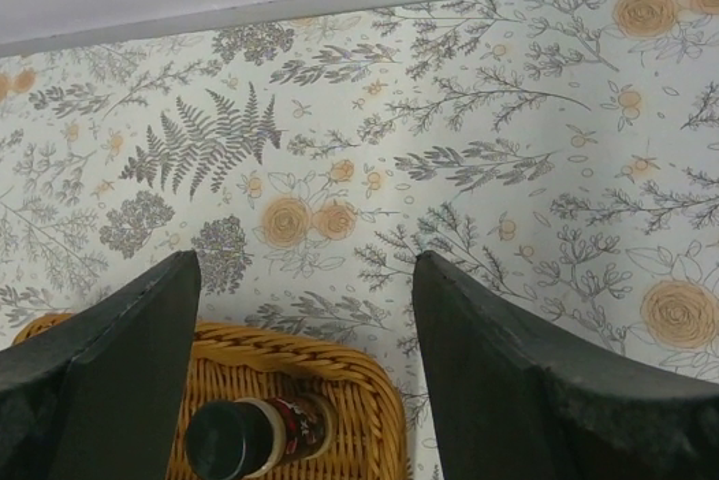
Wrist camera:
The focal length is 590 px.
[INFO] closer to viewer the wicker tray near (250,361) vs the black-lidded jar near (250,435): black-lidded jar
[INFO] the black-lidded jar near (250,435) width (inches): 1.4
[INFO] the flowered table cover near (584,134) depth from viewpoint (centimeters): 38.9
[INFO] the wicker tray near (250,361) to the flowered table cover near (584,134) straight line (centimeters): 26.7
